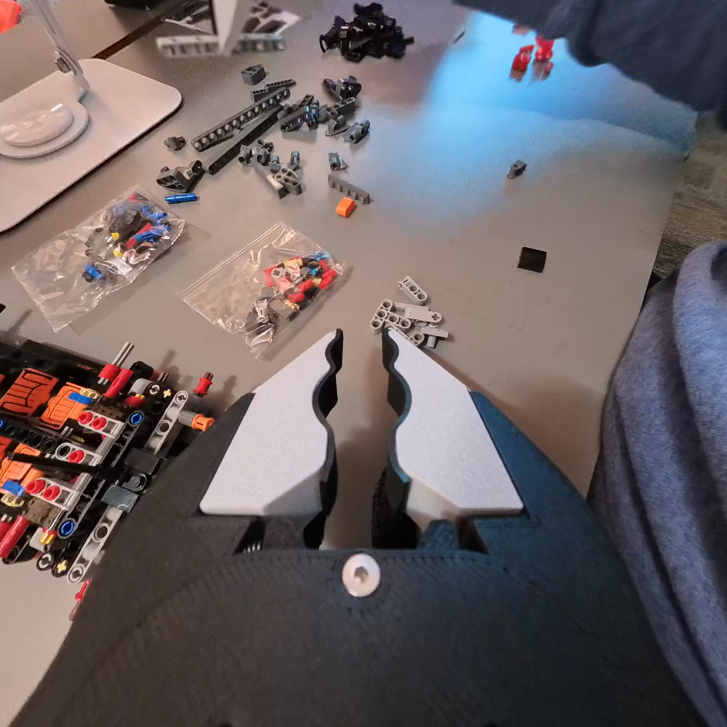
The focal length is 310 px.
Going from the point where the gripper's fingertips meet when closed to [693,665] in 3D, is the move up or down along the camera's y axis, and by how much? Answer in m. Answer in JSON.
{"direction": "down", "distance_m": 0.134}

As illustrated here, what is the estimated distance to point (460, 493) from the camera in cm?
6.5

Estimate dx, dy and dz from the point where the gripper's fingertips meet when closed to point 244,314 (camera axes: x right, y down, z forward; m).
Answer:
(-0.077, -0.016, 0.045)

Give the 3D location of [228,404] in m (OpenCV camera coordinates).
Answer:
(-0.080, 0.025, 0.182)

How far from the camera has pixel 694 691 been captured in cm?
11.9

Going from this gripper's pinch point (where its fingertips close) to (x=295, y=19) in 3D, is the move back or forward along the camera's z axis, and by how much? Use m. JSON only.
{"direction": "forward", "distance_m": 0.213}

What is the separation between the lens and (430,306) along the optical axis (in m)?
0.203

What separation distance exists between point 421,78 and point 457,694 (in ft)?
1.401

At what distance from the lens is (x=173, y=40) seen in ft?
0.675

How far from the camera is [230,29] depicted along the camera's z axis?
19.9 centimetres

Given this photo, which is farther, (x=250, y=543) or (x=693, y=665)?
(x=693, y=665)

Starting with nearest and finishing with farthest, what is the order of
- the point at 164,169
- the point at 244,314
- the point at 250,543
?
the point at 250,543 < the point at 244,314 < the point at 164,169

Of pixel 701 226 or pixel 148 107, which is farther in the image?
pixel 701 226

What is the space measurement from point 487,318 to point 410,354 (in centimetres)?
11.0

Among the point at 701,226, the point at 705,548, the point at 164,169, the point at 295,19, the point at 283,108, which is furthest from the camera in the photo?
the point at 701,226

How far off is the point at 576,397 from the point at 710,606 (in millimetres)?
94

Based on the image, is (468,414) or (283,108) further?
(283,108)

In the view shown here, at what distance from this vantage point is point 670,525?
0.127 m

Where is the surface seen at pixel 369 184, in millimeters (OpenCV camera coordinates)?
(5, -147, 251)

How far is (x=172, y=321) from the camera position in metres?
0.206

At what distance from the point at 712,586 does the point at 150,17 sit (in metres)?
0.704

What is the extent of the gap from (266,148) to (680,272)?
31.7 cm

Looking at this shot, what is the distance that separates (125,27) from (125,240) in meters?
0.380

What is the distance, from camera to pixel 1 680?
13.5cm

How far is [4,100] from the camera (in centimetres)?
31.1

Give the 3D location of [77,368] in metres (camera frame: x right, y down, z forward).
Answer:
(-0.171, 0.003, 0.183)

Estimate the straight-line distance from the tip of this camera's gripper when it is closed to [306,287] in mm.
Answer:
71
